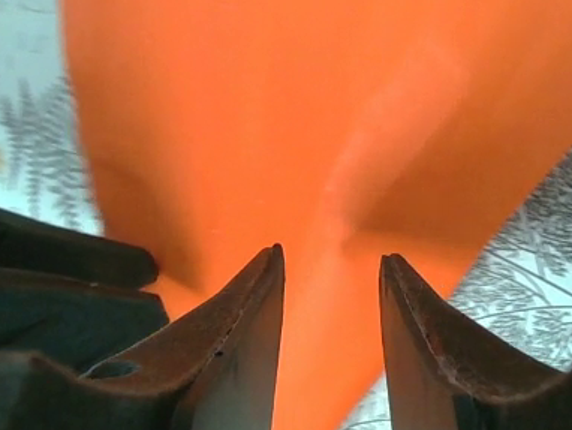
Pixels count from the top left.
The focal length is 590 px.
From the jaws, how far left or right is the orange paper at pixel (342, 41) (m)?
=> right by 0.003 metres
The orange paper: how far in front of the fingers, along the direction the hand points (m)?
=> 0.073 metres
